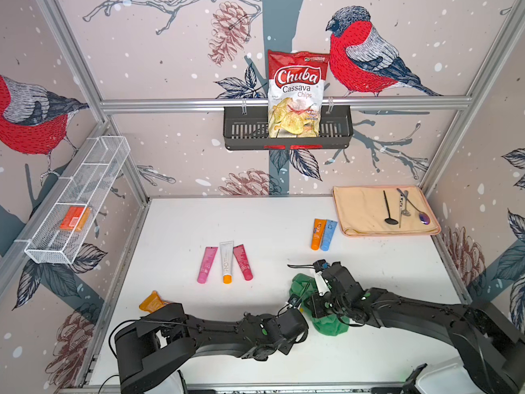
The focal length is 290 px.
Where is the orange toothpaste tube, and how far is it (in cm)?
(318, 230), 109.9 cm
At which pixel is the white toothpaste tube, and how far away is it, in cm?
(226, 247), 105.7 cm
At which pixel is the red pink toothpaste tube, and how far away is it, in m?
(239, 250), 1.051 m
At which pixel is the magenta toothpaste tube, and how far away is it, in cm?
(211, 252), 105.5 cm
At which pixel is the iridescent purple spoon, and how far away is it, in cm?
(425, 219), 114.6 cm
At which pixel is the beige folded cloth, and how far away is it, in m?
(361, 210), 1.183 m
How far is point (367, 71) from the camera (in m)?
0.907
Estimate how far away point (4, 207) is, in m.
0.635
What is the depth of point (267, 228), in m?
1.126
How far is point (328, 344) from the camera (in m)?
0.850
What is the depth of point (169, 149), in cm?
110.4
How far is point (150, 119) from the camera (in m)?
1.015
